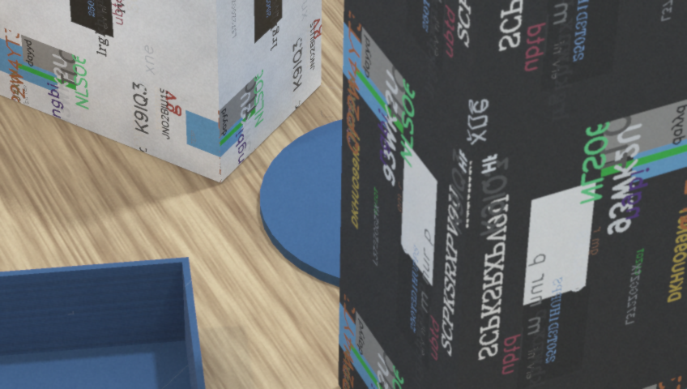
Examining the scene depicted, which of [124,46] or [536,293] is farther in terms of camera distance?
[124,46]

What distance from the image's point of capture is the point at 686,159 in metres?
0.631

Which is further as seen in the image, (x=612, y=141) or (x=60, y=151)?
(x=60, y=151)

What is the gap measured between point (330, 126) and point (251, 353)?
0.112m

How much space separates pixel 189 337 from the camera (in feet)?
2.361

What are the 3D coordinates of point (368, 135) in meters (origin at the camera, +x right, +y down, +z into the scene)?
(0.007, -0.016, 0.658)

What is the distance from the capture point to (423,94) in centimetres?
61.3

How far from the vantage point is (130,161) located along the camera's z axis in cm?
82.2

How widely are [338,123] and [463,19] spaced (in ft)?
0.846

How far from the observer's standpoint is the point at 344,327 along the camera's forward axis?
2.357 ft

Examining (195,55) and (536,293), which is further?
(195,55)

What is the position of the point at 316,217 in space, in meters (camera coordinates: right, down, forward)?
(-0.009, 0.008, 0.794)

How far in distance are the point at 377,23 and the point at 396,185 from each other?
1.82 inches

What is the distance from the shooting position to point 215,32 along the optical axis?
773 mm

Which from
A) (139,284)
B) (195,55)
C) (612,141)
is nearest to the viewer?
(612,141)

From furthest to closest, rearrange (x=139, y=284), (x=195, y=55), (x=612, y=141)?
(x=195, y=55) > (x=139, y=284) > (x=612, y=141)

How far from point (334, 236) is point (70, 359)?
100 millimetres

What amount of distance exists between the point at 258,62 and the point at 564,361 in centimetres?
19.3

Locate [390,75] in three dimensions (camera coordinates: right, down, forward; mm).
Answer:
(12, -31, 631)

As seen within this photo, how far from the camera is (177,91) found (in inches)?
31.42

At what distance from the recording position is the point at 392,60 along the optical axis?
627 millimetres

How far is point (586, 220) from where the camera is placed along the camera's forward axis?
24.74 inches
